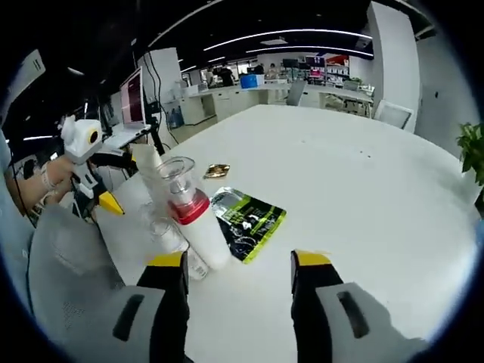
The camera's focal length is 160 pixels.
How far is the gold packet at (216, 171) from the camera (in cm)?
43.6
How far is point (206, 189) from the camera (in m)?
0.36
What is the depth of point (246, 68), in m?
4.57
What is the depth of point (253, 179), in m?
0.36
